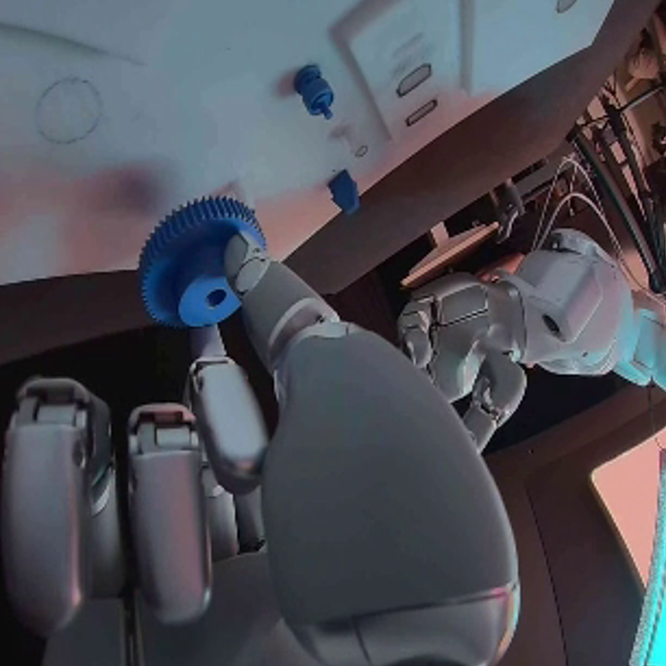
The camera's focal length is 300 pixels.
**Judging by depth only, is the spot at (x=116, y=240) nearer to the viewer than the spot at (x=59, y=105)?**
no

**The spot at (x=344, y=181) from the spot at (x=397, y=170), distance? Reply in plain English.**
That's roughly 3 in.

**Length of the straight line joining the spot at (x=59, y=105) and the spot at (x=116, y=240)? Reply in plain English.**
Straight line: 3 in.

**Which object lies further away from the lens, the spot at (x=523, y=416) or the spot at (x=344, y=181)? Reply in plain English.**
Farther: the spot at (x=523, y=416)

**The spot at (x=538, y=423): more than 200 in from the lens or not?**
no

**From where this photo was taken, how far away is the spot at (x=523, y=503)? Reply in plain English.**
75 in.

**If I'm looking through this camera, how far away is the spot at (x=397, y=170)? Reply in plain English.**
Approximately 11 in.

